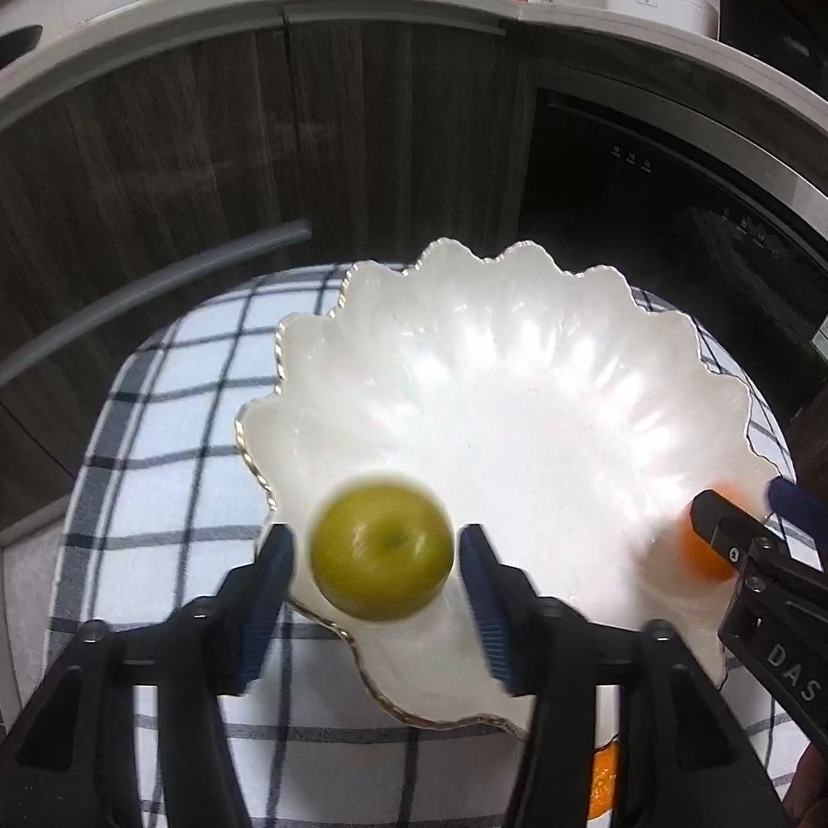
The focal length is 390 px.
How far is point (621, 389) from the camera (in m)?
0.229
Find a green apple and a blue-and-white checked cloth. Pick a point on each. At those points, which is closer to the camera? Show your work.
Green apple: pixel (382, 553), depth ≈ 9.6 cm
Blue-and-white checked cloth: pixel (171, 459), depth ≈ 22.1 cm
Compare the depths: 9.6 < 22.1
Closer to the camera: green apple
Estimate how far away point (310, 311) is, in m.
0.298
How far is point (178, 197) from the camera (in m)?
0.393
